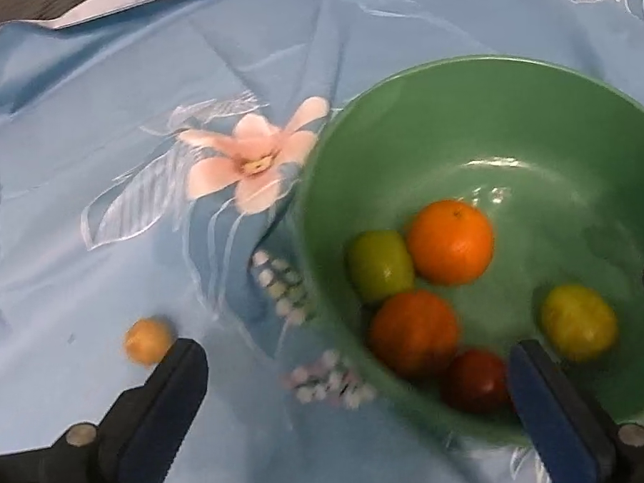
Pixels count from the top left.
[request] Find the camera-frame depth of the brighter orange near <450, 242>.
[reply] 0.212 m, roughly.
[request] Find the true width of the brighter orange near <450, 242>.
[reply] About 0.044 m, judging by the image.
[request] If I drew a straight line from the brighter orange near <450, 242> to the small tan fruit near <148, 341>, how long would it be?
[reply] My estimate is 0.164 m.
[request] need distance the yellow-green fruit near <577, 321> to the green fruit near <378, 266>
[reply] I get 0.102 m.
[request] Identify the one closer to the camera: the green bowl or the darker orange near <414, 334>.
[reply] The darker orange is closer.
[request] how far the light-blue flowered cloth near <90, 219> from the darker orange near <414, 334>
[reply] The distance is about 0.209 m.
